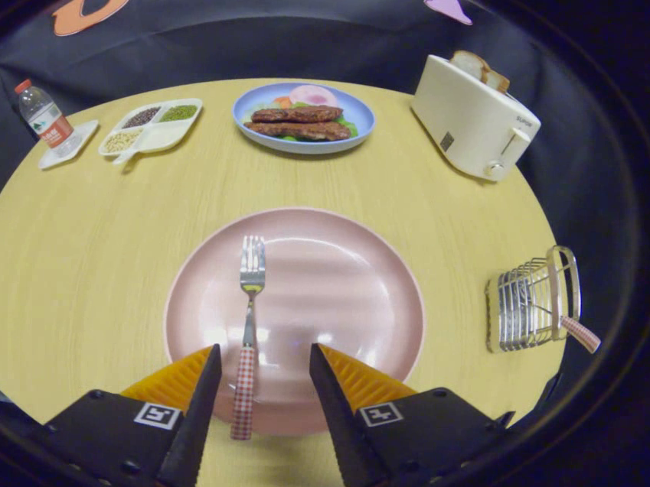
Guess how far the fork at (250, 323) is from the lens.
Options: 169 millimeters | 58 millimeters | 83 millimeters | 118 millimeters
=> 169 millimeters
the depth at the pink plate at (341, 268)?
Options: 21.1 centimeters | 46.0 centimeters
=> 21.1 centimeters
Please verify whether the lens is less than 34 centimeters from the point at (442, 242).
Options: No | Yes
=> Yes
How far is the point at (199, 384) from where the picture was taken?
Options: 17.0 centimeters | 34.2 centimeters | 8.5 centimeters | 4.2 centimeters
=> 8.5 centimeters
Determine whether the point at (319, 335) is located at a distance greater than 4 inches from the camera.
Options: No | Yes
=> Yes
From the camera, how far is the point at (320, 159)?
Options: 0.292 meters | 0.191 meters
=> 0.292 meters
